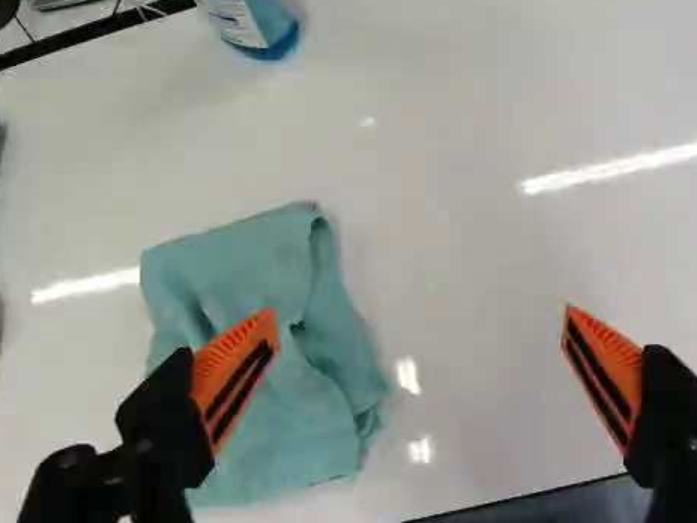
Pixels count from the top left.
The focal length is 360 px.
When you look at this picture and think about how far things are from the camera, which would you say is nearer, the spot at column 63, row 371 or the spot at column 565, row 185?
the spot at column 565, row 185
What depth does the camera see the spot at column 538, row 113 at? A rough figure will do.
about 12 inches
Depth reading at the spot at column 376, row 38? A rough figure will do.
about 15 inches
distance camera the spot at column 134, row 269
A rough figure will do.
about 15 inches
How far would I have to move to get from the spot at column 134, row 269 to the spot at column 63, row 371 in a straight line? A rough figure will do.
about 4 inches
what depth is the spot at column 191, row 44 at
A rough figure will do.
about 18 inches
